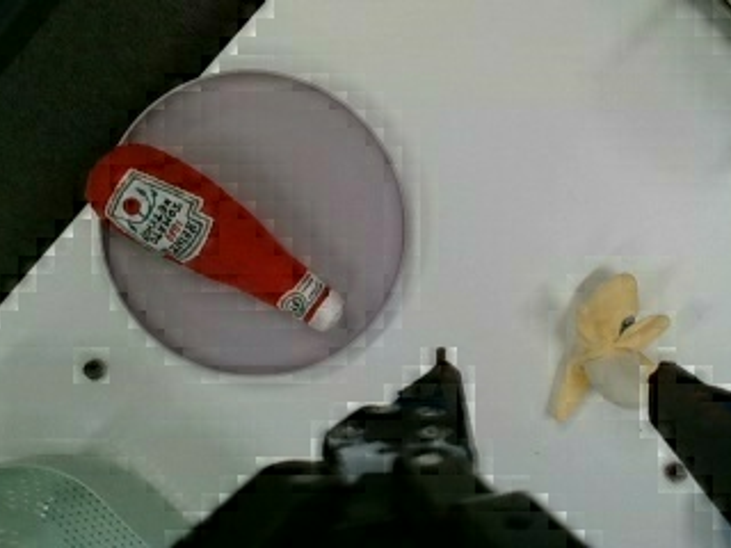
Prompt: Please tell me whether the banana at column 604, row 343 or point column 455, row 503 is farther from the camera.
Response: The banana at column 604, row 343.

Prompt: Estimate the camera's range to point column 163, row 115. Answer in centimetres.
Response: 58.9 centimetres.

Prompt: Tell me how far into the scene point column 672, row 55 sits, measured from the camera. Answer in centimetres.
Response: 58.1 centimetres.

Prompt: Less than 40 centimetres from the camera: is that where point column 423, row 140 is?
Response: Nope.

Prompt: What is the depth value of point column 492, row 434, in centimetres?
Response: 58.9 centimetres.

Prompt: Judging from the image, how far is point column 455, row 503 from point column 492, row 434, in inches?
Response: 20.3 inches.

